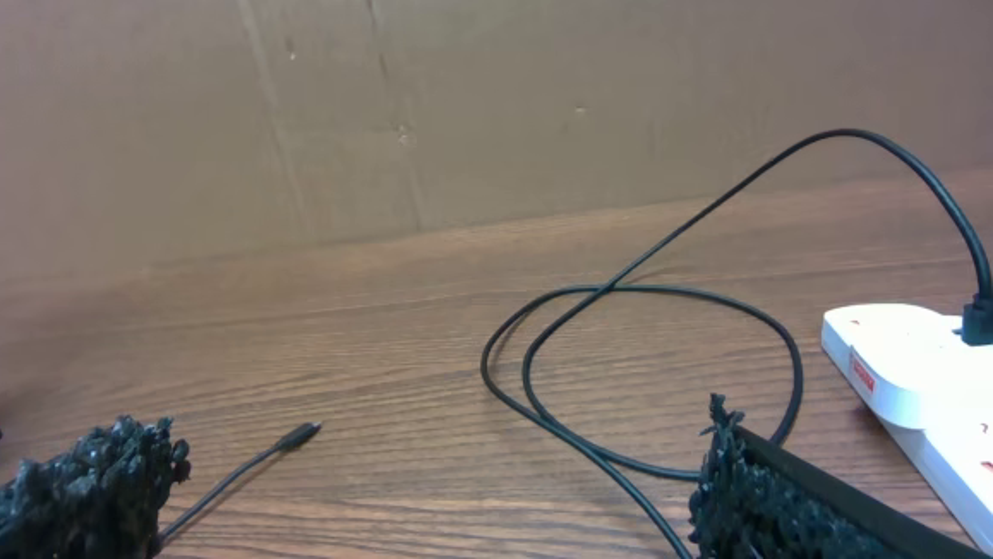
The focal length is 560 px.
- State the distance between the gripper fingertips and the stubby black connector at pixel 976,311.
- 12.3in
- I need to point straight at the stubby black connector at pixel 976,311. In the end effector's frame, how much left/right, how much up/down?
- 10.2in to the right, then 2.7in down
